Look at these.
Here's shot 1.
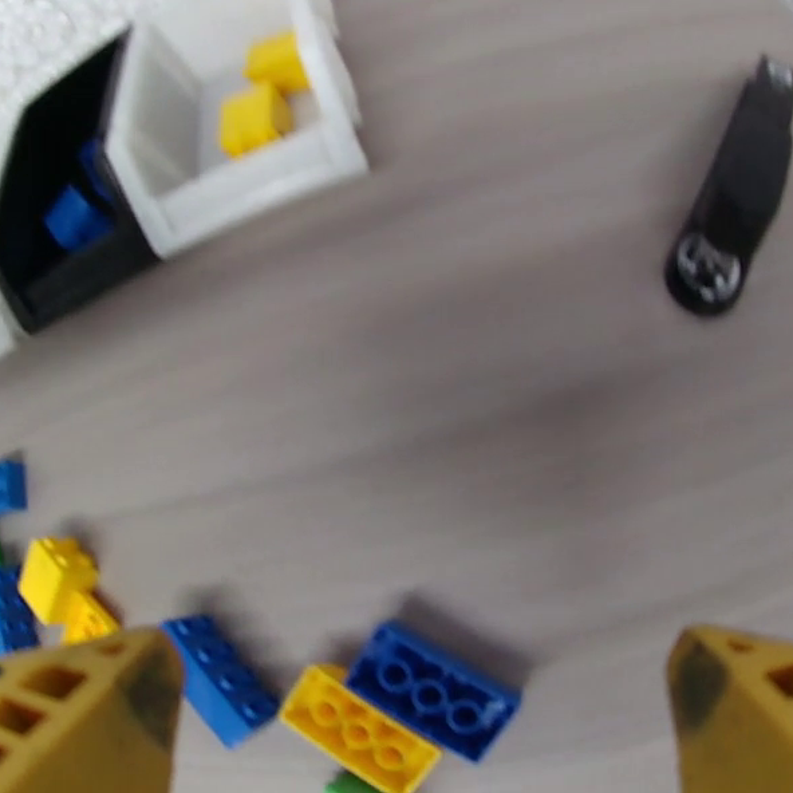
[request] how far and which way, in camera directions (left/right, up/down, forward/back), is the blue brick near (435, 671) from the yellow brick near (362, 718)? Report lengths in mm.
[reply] 29 millimetres to the right, then 21 millimetres up, then 5 millimetres forward.
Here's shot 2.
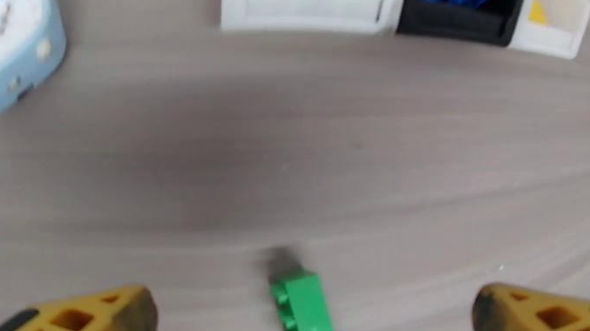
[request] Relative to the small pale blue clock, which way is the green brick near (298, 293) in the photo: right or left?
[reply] Right.
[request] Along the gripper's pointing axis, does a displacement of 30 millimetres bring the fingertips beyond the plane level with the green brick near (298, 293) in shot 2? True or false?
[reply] False.
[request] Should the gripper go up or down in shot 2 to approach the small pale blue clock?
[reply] Up.
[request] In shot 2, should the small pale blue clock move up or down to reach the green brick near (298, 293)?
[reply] Down.
